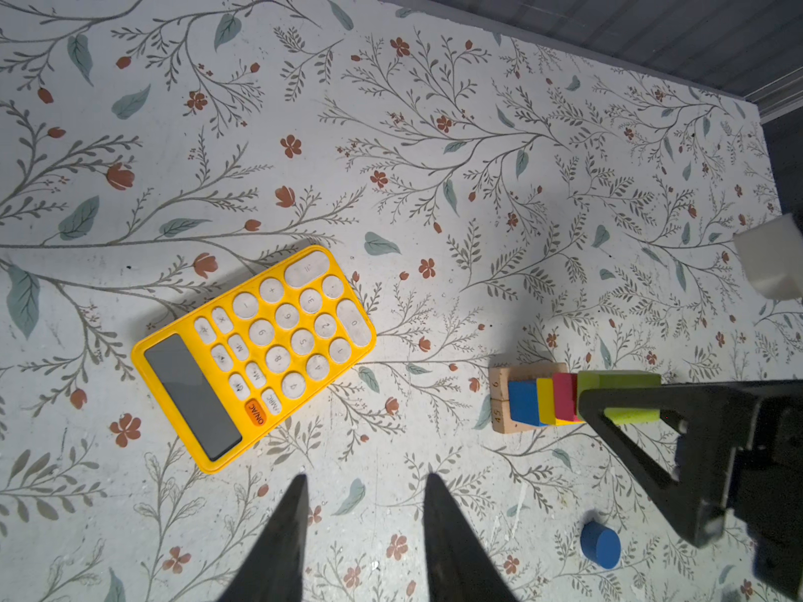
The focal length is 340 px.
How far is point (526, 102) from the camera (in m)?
0.356
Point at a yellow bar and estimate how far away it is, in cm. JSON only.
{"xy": [546, 402], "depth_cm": 24.5}
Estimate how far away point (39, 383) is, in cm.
19.4
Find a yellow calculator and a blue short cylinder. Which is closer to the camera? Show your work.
Yellow calculator: at (253, 354), depth ≈ 22.0 cm
Blue short cylinder: at (601, 545), depth ≈ 29.1 cm
Compare the depths: 22.0 < 29.1
Closer to the camera: yellow calculator
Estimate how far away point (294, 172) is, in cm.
26.2
